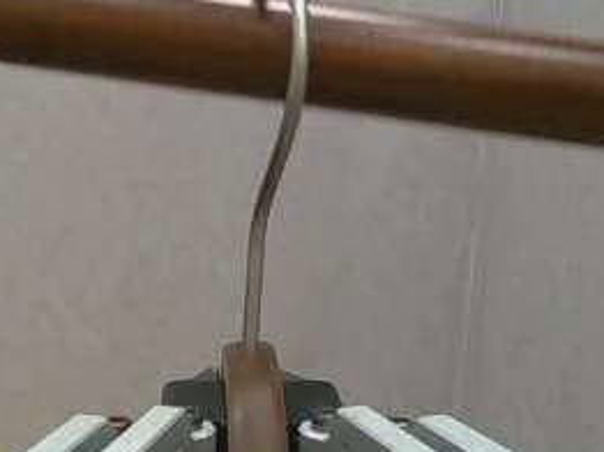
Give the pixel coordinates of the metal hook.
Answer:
(282, 139)

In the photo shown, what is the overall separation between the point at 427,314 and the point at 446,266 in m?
0.121

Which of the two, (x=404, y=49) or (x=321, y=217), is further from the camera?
(x=321, y=217)

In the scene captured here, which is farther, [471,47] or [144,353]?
[144,353]

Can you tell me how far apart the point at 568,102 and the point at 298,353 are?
1886 millimetres

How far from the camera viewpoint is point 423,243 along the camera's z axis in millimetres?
2137

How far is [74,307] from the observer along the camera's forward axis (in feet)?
6.192

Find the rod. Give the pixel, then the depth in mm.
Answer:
(584, 81), 208 mm

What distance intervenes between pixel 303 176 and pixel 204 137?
9.48 inches

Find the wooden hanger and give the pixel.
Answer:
(257, 404)

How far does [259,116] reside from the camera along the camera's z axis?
1.991m

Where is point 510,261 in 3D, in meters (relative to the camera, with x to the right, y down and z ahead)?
(0.428, 0.072, 1.933)

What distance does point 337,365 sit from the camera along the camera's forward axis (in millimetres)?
2098

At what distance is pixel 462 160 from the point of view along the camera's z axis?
7.113 ft

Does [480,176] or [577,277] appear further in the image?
[480,176]

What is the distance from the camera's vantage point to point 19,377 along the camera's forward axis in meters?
1.854

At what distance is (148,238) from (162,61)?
1.758 m

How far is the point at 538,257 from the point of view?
1.848 metres

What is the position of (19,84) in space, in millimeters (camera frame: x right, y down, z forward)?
(-585, -295, 1814)

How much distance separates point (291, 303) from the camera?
206.2cm
